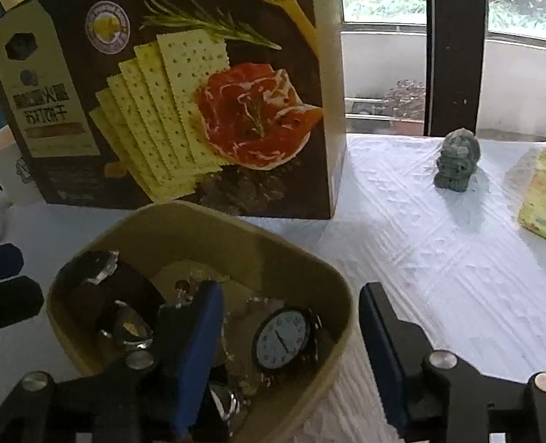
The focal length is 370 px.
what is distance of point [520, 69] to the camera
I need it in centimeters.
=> Estimated at 138 cm.
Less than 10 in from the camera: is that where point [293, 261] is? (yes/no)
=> yes
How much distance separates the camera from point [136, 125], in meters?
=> The camera is 0.26 m from point [136, 125].
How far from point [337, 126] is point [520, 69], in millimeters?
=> approx 1741 mm
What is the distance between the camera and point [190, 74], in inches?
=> Close to 9 in.
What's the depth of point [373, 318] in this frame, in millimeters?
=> About 100 mm.
